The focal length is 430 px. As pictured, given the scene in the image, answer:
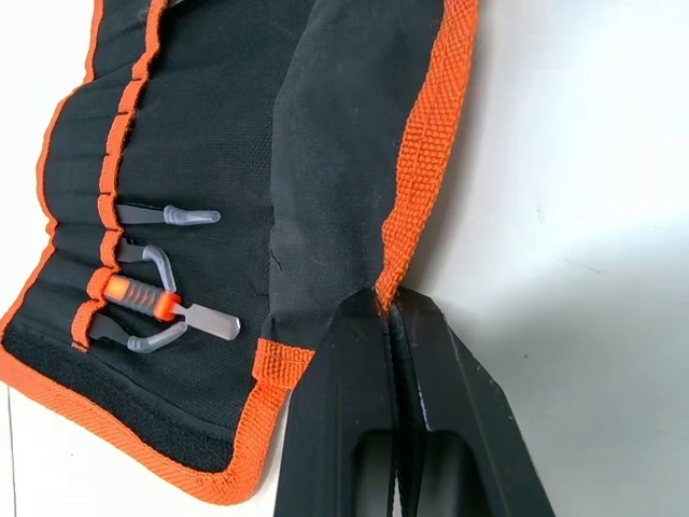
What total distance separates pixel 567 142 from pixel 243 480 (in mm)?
114

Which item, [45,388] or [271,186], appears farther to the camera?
[45,388]

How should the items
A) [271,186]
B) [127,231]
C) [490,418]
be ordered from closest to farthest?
[490,418], [271,186], [127,231]

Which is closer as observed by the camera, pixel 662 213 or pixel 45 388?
pixel 662 213

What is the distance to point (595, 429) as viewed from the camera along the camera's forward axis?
0.07 m

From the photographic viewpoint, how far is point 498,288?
0.09 meters

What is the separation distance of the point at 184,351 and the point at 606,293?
0.12m

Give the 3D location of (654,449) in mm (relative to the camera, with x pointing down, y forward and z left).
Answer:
(32, 70, -51)

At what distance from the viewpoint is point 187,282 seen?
0.466 ft

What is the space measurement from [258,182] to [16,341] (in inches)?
5.70

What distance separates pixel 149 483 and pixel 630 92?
0.547 feet

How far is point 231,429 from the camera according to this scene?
12.2 centimetres

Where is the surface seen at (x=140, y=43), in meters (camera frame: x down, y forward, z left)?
(-0.090, 0.178, 0.087)

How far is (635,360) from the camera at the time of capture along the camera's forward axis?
7.3cm

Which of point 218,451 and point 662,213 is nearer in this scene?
point 662,213

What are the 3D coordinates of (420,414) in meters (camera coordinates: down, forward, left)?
(0.023, 0.061, -0.011)

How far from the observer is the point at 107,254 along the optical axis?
162mm

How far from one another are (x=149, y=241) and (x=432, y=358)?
122 mm

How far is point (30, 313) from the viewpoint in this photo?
0.611 feet

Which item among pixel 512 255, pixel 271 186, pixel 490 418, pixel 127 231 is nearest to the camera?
pixel 490 418

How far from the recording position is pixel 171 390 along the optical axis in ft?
0.45

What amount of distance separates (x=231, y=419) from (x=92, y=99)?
0.16m

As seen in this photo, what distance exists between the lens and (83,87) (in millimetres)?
197
